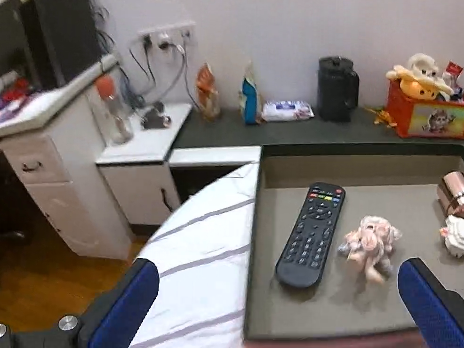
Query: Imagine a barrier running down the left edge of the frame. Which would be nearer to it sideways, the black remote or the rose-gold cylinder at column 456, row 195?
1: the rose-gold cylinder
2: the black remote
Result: 2
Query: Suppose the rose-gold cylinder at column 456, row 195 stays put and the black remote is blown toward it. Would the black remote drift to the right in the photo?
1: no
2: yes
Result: 2
